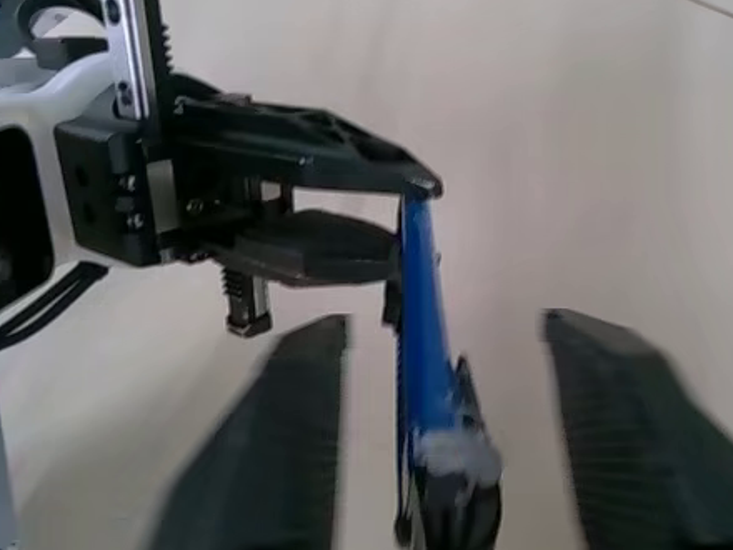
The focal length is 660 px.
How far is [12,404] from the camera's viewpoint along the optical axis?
368 millimetres

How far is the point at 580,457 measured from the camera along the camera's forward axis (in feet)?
0.273

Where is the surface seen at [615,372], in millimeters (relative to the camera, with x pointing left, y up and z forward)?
(-29, -11, 75)

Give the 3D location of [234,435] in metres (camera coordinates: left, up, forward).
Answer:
(0.015, -0.018, 0.073)

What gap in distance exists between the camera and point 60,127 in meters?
0.176

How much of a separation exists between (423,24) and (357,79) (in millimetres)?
50

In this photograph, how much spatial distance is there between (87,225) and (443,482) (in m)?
0.135

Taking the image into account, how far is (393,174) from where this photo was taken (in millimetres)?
156

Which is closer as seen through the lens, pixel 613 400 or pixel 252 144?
pixel 613 400

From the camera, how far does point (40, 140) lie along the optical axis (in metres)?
0.174

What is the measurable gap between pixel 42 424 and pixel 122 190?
0.754 ft

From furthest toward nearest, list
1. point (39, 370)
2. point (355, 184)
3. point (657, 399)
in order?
point (39, 370) > point (355, 184) > point (657, 399)

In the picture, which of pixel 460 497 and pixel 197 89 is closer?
pixel 460 497

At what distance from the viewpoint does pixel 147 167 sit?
0.557 ft

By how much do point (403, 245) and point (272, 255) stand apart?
42mm

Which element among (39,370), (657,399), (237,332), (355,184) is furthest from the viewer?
(39,370)

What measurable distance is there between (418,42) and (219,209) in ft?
0.758

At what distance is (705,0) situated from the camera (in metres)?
0.285

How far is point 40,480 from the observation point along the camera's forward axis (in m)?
0.329

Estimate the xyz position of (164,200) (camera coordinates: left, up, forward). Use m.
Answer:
(0.053, 0.019, 0.176)

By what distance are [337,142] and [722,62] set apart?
196 millimetres

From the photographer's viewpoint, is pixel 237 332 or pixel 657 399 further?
pixel 237 332

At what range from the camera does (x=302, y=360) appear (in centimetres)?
8.5
